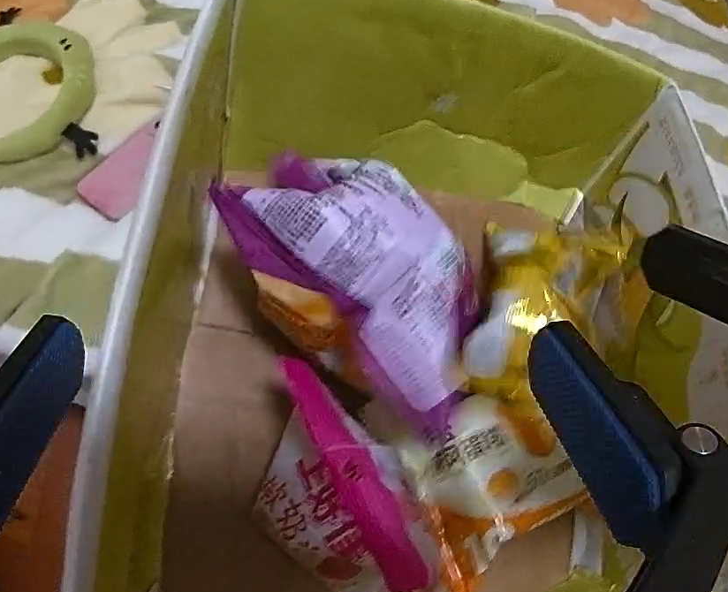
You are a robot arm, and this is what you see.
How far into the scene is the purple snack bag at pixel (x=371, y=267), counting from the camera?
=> 194 millimetres
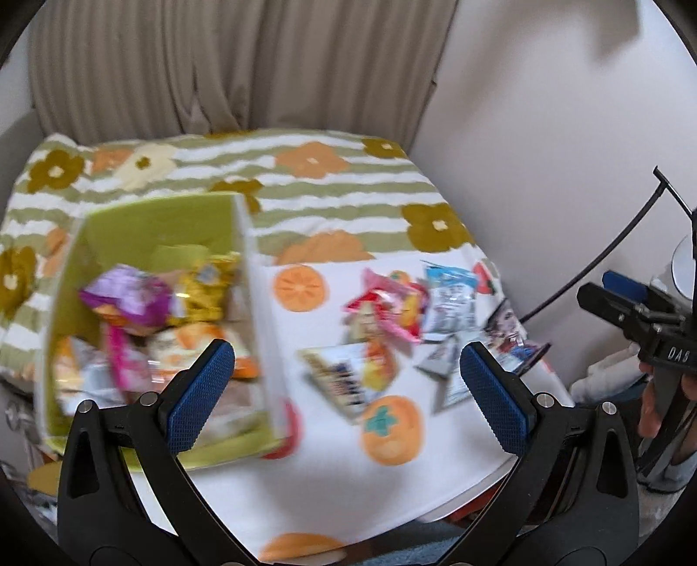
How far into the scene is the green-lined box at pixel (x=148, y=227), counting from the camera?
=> 293 millimetres
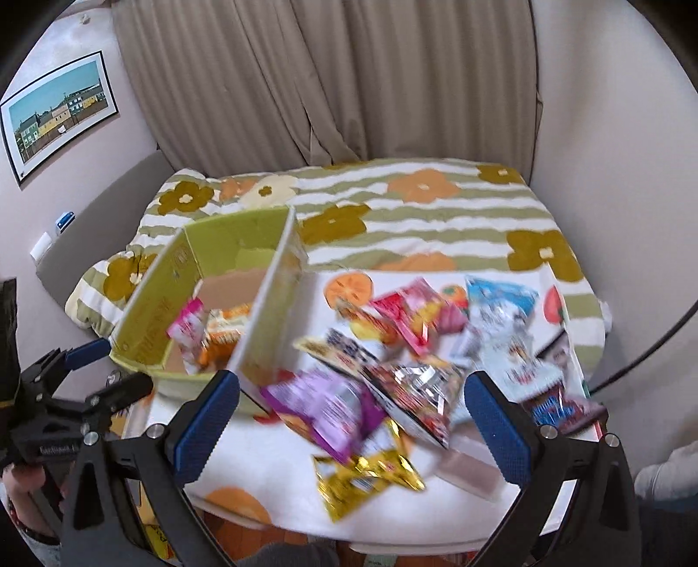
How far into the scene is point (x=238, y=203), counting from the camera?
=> 1023 millimetres
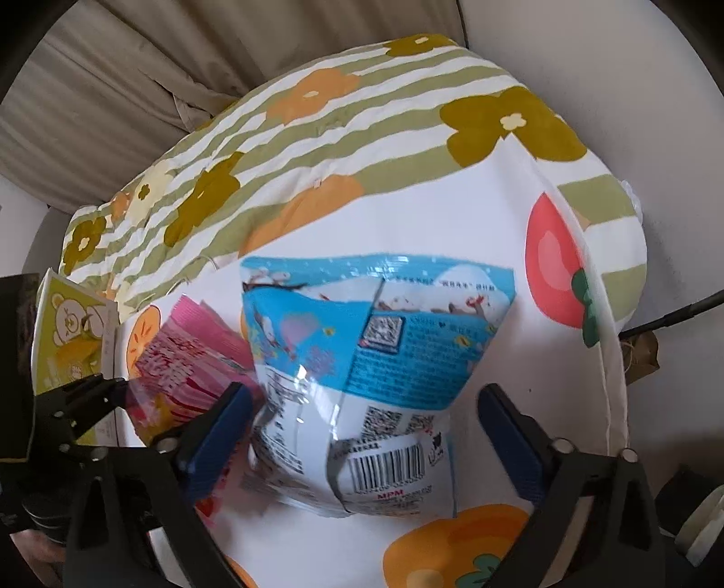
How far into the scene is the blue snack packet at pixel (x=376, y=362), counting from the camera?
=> 77 millimetres
